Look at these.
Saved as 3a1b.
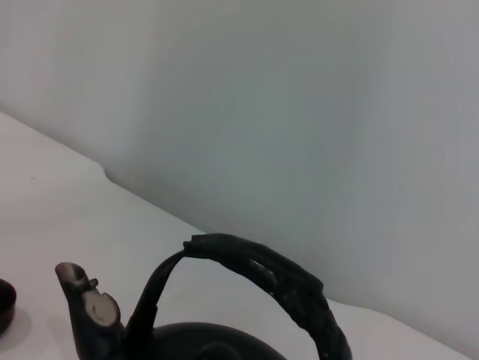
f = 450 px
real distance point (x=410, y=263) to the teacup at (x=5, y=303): 31.9 cm
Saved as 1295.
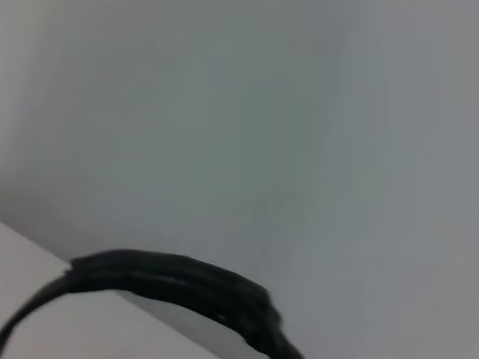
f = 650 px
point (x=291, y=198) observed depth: 41.9 cm
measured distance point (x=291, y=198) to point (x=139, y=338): 13.4 cm
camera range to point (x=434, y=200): 36.9 cm
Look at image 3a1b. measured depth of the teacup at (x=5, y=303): 32.1 cm
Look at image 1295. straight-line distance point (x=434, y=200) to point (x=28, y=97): 34.6 cm
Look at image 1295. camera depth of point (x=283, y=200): 42.1 cm
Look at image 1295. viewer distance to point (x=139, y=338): 42.9 cm
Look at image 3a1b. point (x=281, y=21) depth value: 42.6 cm
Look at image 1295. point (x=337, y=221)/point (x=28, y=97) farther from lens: point (x=28, y=97)
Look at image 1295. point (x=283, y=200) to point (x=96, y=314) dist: 14.8 cm
